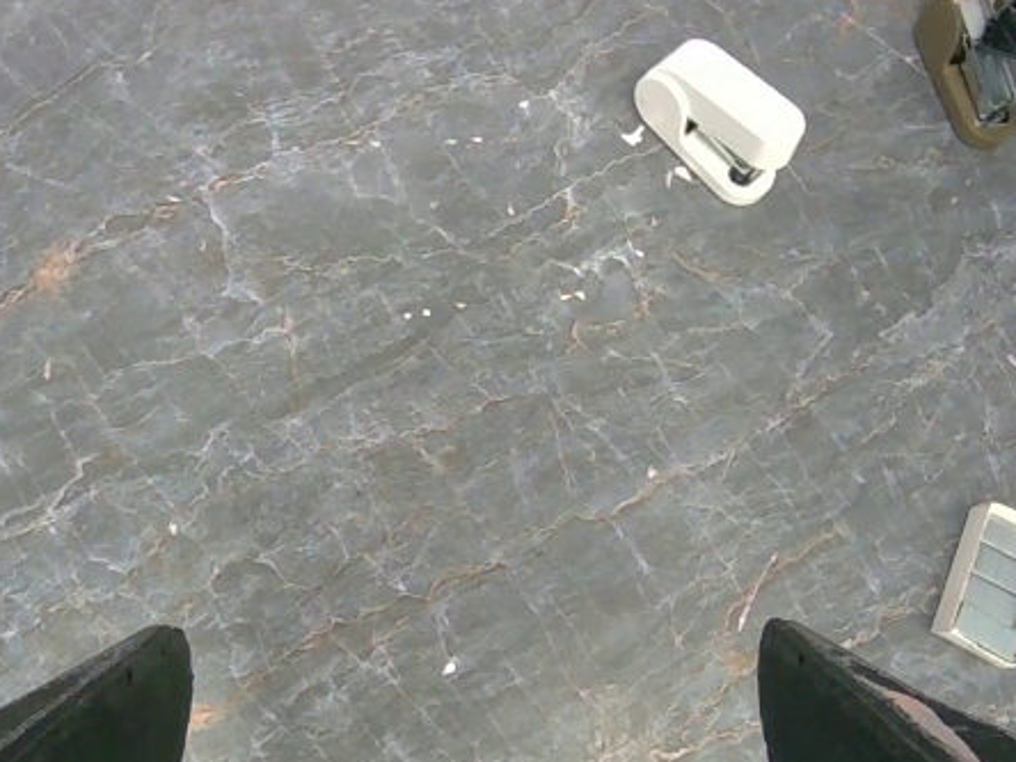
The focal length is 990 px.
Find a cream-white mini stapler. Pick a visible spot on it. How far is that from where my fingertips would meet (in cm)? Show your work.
Where the fingertips would meet: at (469, 649), depth ≈ 14.9 cm
Cream-white mini stapler: at (719, 115), depth ≈ 37.3 cm
Ahead = object depth - fingertip depth = 37.3 - 14.9 = 22.4 cm
Right of the fingertips ≈ 9.2 cm
Down from the fingertips ≈ -17.4 cm
Distance = √(ahead² + right² + down²) = √(22.4² + 9.2² + (-17.4)²) = 29.8 cm
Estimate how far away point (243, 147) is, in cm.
37.3
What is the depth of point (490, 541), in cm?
35.7
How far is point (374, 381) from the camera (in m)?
0.362
